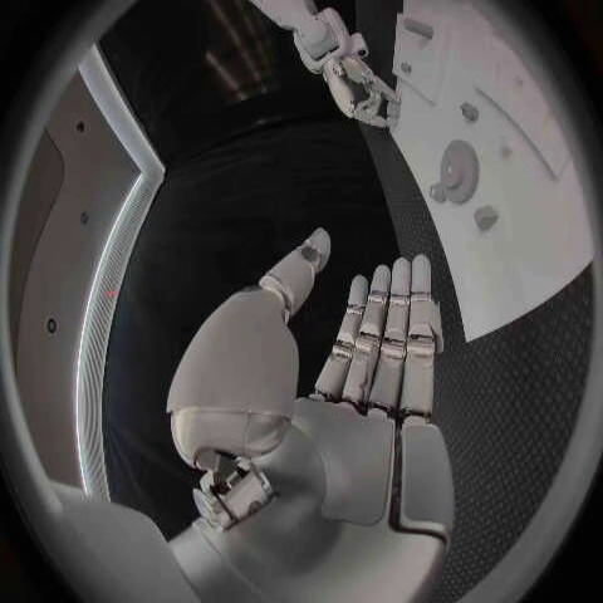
Out of point (234, 117) and point (195, 313), which is closer in?
point (195, 313)

How much distance separates the camera from point (423, 209) in mm? Roughly is fine. Leave out the unit.
224

Between point (325, 118) and point (450, 377), which is further from where the shot was taken?
point (325, 118)

In this image, which is closer: point (406, 215) or point (331, 215)?
point (406, 215)

